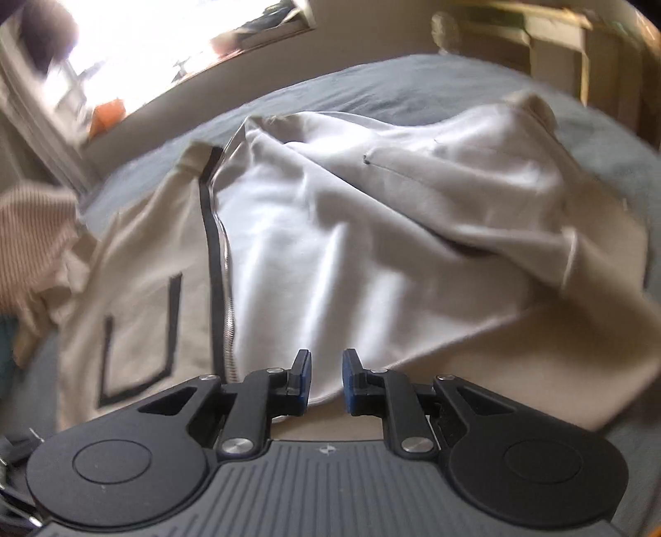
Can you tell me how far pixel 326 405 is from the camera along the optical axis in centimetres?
17.5

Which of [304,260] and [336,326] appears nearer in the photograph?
[336,326]

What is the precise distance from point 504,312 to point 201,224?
1.061 feet

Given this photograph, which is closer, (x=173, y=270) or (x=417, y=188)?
(x=417, y=188)

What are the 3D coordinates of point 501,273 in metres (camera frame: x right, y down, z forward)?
(0.105, -0.007, 0.170)

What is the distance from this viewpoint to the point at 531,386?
137mm

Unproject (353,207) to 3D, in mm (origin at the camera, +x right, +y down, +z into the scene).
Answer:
(17, -59, 229)

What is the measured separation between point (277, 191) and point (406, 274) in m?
0.204

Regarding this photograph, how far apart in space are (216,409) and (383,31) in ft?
5.253

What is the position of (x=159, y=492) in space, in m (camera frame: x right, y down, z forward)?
(-0.030, 0.037, 0.039)

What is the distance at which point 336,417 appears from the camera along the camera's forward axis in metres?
0.168

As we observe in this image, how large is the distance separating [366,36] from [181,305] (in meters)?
1.474

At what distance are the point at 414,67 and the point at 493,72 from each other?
0.617ft

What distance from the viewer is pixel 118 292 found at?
0.309 metres

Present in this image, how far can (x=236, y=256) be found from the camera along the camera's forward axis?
28.4cm

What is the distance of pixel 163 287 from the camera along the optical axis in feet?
0.940

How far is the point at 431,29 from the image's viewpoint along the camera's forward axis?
104.8 centimetres

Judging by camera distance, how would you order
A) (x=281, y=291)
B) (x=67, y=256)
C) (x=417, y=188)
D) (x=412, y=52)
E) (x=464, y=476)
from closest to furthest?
(x=464, y=476) < (x=417, y=188) < (x=281, y=291) < (x=67, y=256) < (x=412, y=52)

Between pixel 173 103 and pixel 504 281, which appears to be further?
pixel 173 103

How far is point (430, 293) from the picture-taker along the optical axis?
18.4 centimetres

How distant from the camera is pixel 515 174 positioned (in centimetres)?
18.5

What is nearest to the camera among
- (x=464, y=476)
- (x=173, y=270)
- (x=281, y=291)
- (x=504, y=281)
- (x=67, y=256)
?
(x=464, y=476)

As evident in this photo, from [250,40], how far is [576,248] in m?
1.648
